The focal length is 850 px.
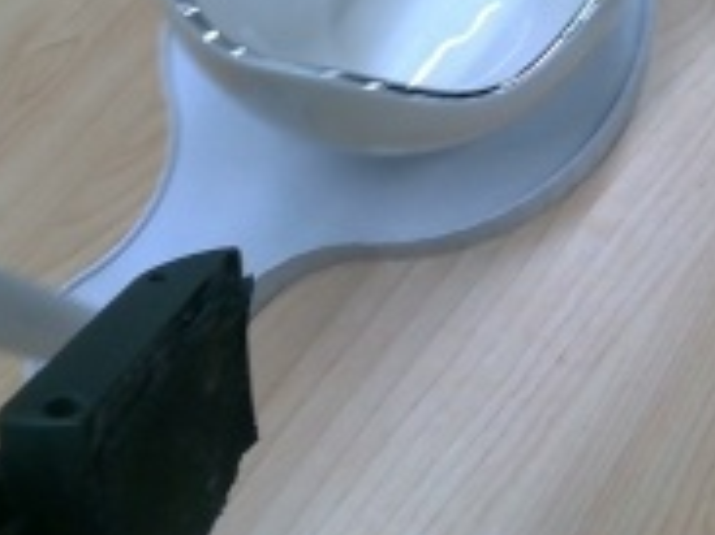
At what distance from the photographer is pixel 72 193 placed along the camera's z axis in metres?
0.31

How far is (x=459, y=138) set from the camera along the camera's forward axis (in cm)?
22.0

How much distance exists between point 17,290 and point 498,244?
136 mm

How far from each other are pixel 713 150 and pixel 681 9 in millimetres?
52

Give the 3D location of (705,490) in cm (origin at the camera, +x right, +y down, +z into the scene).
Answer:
(9.7, 6.2, 22.8)

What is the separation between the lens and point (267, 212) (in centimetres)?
27.6

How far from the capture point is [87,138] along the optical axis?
0.32 m

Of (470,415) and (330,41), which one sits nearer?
(470,415)

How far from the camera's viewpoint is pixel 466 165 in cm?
26.1

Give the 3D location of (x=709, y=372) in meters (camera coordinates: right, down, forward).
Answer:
(0.102, 0.031, 0.237)

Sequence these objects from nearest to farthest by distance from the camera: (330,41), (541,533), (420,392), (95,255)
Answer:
(541,533) → (420,392) → (330,41) → (95,255)

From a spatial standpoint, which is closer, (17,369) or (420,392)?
(420,392)

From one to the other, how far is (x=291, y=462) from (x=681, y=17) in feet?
0.63

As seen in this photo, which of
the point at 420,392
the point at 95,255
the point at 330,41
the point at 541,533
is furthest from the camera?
the point at 95,255

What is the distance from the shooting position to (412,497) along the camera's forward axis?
0.25m

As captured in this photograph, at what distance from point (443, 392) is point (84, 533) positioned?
7.57 inches

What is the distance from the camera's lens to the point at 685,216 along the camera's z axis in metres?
0.25

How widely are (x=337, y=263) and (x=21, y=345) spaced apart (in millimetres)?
95

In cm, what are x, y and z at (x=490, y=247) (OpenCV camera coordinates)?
(4.2, -0.6, 26.5)

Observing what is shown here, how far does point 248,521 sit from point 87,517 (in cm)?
19.9

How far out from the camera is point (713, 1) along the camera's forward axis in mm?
268

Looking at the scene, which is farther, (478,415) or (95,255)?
(95,255)

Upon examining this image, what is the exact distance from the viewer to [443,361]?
259 mm
